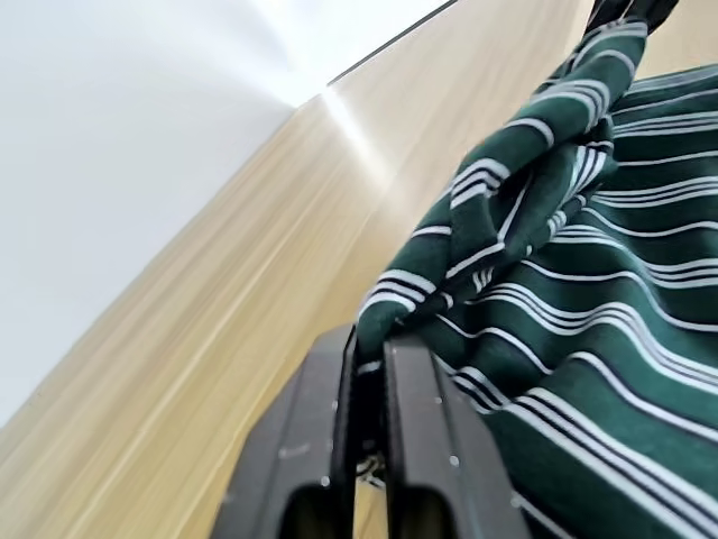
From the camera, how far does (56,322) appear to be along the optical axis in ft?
1.789

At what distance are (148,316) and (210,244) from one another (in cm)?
13.2

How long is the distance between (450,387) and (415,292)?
2.7 cm

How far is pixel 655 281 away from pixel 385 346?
0.274 ft

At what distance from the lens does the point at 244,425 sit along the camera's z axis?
21.3 cm

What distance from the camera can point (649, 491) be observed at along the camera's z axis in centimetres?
6.4

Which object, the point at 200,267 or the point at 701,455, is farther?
the point at 200,267

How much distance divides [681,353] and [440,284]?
58 mm

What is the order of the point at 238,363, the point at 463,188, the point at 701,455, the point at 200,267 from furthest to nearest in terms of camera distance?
1. the point at 200,267
2. the point at 238,363
3. the point at 463,188
4. the point at 701,455

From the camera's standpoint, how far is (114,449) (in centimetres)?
27.2

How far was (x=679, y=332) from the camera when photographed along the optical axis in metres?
0.084

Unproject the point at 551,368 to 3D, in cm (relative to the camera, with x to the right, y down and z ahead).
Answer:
(4.8, 2.0, 8.8)

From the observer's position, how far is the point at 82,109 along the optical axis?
0.555 metres

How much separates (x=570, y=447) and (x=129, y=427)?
329mm

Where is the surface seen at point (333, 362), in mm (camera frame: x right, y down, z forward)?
(-6, 14, 68)

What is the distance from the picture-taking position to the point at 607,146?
4.46 inches

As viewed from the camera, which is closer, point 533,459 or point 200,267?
point 533,459

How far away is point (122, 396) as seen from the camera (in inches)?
12.85

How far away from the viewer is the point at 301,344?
0.767 feet

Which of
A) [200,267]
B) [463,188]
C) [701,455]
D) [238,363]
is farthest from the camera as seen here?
[200,267]

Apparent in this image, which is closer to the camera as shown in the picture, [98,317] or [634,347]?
[634,347]

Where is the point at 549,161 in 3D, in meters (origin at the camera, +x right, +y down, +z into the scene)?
(0.053, -0.038, 0.098)
